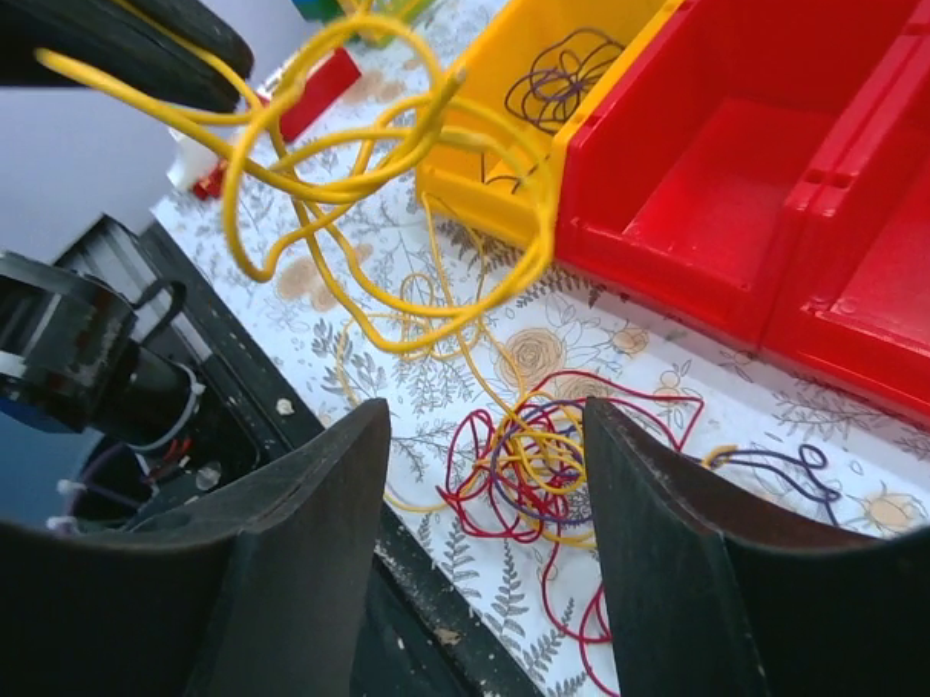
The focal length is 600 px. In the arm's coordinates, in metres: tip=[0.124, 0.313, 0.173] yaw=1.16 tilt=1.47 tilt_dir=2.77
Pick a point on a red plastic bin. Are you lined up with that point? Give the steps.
Red plastic bin: pixel (696, 169)
Where the gripper would land if lowered vertically: (625, 558)
Error right in the picture: about 0.072 m
Error up in the picture: about 0.219 m
Picture right, in the arm's axes = (cos(yaw), sin(yaw)) = (cos(1.16), sin(1.16)) = (0.399, 0.917)
Picture up, in the arm's axes = (-sin(yaw), cos(yaw)) = (-0.917, 0.399)
Move = error right * picture right + error up * picture up = 0.072 * (0.399, 0.917) + 0.219 * (-0.917, 0.399) = (-0.172, 0.153) m
Goal = tip + move = (0.124, 0.313) + (-0.172, 0.153) = (-0.048, 0.466) m
Length of the move = sqrt((-0.172)^2 + 0.153^2) = 0.230 m
Lined up (within 0.02 m)? 0.230 >= 0.02, so no
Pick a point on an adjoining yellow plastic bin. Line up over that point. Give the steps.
Adjoining yellow plastic bin: pixel (570, 19)
Where the gripper would land if lowered vertically: (625, 558)
Error right in the picture: about 0.017 m, ignoring height (the point only appears left of the landing spot because of the viewpoint)
Error up in the picture: about 0.339 m
Picture right, in the arm's axes = (cos(yaw), sin(yaw)) = (cos(1.16), sin(1.16)) = (0.399, 0.917)
Picture up, in the arm's axes = (-sin(yaw), cos(yaw)) = (-0.917, 0.399)
Move = error right * picture right + error up * picture up = 0.017 * (0.399, 0.917) + 0.339 * (-0.917, 0.399) = (-0.304, 0.151) m
Goal = tip + move = (0.124, 0.313) + (-0.304, 0.151) = (-0.180, 0.464) m
Length of the move = sqrt((-0.304)^2 + 0.151^2) = 0.339 m
Lined up before moving (within 0.02 m)? 0.339 >= 0.02, so no
